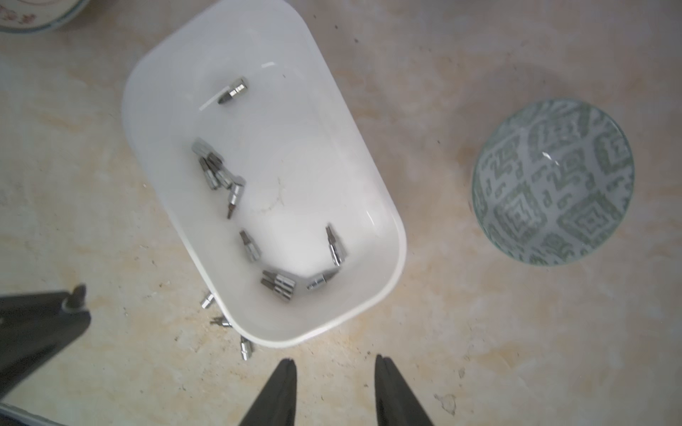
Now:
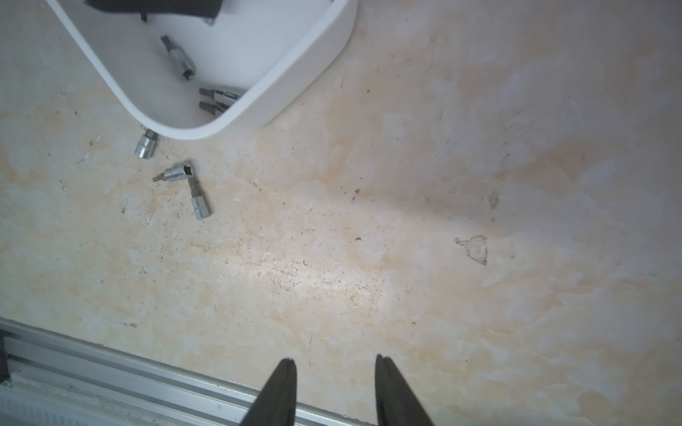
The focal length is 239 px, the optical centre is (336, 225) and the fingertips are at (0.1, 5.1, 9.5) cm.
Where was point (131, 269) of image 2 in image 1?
[172, 385]
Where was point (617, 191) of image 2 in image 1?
[537, 378]
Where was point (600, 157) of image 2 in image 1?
[528, 356]
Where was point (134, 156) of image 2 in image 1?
[196, 302]
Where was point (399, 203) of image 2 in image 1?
[398, 365]
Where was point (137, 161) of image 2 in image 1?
[198, 305]
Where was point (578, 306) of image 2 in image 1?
out of view
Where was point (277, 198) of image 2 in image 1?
[307, 349]
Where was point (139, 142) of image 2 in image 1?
[205, 295]
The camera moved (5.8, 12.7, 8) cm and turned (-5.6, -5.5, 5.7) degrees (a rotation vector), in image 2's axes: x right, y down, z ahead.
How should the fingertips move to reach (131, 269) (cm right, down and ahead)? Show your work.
Same point in image 1: (172, 385)
Lens distortion: small
Corrected for the turn = (172, 385) rotated by (5.6, 5.5, -5.7) degrees = (225, 358)
Shift in x = 225 - 131 = 94 px
Pixels from centre = 225 - 336 = -111 px
Depth = (focal length × move right - pixels from centre × move ahead) / shift = (239 × 5.8 - (-111) × 8) / 94 = (1386.2 - (-888)) / 94 = 2274.2 / 94 = 24.2 cm
Right of the camera ≈ -20.7 cm
Down from the camera ≈ 4.1 cm
Offset = (right, down, depth) - fingertips = (-20.7, 4.1, 24.2) - (0.1, 5.1, 9.5) = (-20.8, -1.0, 14.7) cm
Between the fingers? no
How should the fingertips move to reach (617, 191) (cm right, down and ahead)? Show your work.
Same point in image 1: (537, 378)
Lens distortion: small, but non-square pixels can throw off triangulation
Depth by eye ≈ 16.7 cm
Right of the camera ≈ 19.7 cm
Down from the camera ≈ -2.2 cm
Offset = (right, down, depth) - fingertips = (19.7, -2.2, 16.7) - (0.1, 5.1, 9.5) = (19.6, -7.3, 7.2) cm
Between the fingers? no
